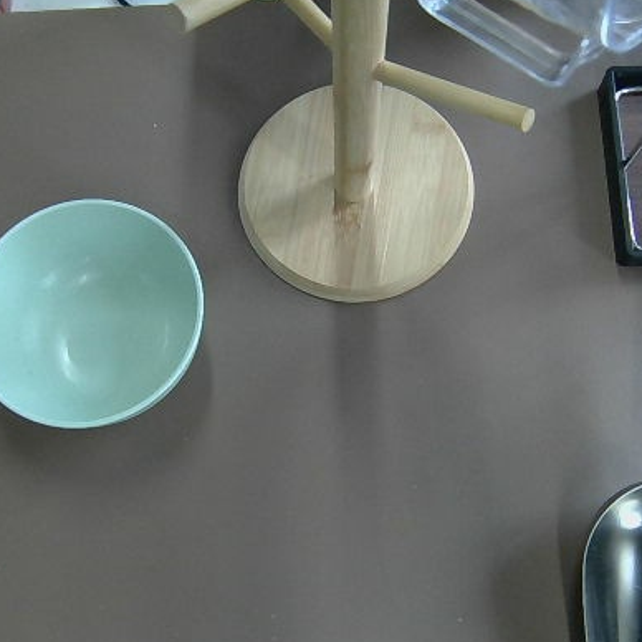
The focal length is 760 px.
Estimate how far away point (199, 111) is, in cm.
51.8
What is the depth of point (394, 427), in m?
0.462
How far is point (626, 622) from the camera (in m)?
0.406
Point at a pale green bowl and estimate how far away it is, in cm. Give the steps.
Pixel: (83, 320)
Edge pixels: (84, 201), (84, 426)
Apparent size = 426 - 201 = 225 px
True size ~ 13.0 cm
Distance = focal length * true size / apparent size = 760 * 13.0 / 225 = 43.9 cm
